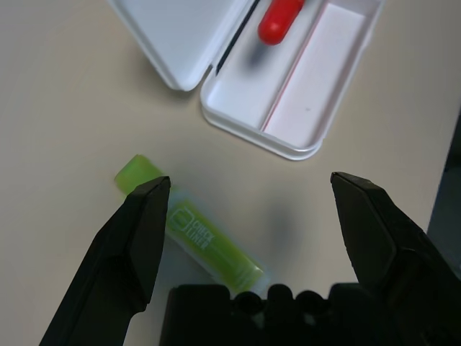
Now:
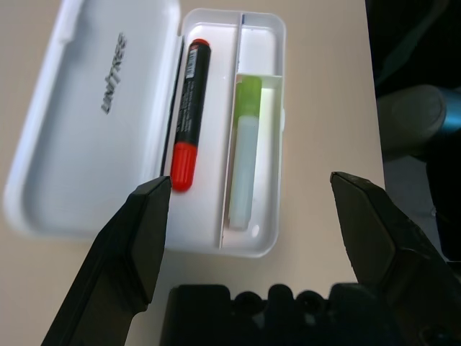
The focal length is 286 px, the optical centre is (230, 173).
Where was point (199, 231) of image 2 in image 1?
[245, 115]
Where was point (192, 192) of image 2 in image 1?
[251, 79]
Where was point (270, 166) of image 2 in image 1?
[336, 83]
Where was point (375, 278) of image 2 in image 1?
on the gripper
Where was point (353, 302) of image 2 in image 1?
on the gripper
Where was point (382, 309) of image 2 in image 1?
on the gripper
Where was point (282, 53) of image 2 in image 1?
out of view
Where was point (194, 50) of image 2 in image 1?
out of view
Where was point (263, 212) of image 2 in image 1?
[313, 121]
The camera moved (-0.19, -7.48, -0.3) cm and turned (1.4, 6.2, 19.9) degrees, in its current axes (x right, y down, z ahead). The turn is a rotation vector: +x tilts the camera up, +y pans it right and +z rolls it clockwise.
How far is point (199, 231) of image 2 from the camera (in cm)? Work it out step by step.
Match in image 1: (245, 115)
Lens distortion: small
With the camera's turn undone = (245, 115) rotated by (-1.4, -6.2, -19.9) degrees = (195, 126)
Disparity in y = 126 - 231 = -105 px
Pixels from centre = 126 - 173 = -47 px
Depth = (focal length * move down - pixels from centre * move ahead) / disparity = (286 * (-7.48) - (-47) * (-0.3)) / (-105) = (-2139.28 - 14.1) / (-105) = -2153.38 / (-105) = 20.5 cm
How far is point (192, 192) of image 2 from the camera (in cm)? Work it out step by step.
Match in image 1: (251, 79)
Lens distortion: small
With the camera's turn undone = (251, 79) rotated by (-1.4, -6.2, -19.9) degrees = (189, 90)
Disparity in y = 90 - 192 = -102 px
Pixels from centre = 90 - 173 = -83 px
Depth = (focal length * move down - pixels from centre * move ahead) / disparity = (286 * (-7.48) - (-83) * (-0.3)) / (-102) = (-2139.28 - 24.9) / (-102) = -2164.18 / (-102) = 21.2 cm
